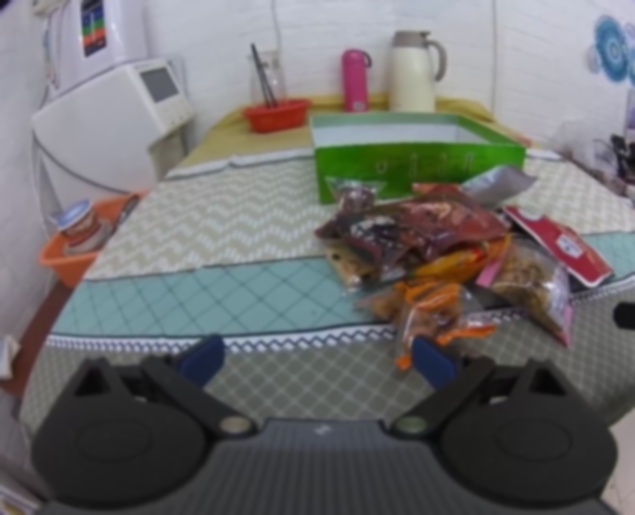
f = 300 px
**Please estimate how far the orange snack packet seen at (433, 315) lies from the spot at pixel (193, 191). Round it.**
41 cm

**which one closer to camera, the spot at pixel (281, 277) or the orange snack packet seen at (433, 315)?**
the orange snack packet seen at (433, 315)

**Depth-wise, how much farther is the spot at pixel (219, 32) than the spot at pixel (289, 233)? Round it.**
33 cm

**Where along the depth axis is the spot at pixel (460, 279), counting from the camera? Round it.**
21 cm

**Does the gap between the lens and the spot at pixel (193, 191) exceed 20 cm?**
yes

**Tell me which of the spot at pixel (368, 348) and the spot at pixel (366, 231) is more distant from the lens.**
the spot at pixel (366, 231)

